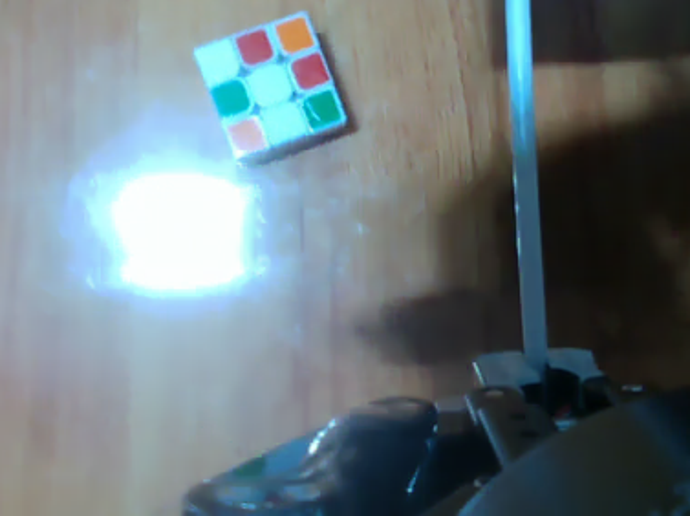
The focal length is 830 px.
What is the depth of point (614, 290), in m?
0.450
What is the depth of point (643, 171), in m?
0.453
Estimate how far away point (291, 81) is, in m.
0.380
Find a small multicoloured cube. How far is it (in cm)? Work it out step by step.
Location: (262, 66)
Endpoints: (250, 30), (293, 146)
Span in the image = √((293 − 250)² + (146 − 30)²) = 124 px
True span ≈ 5.7 cm
Depth = focal length × true span ÷ span in the image = 830 × 5.7 ÷ 124 = 38.2 cm
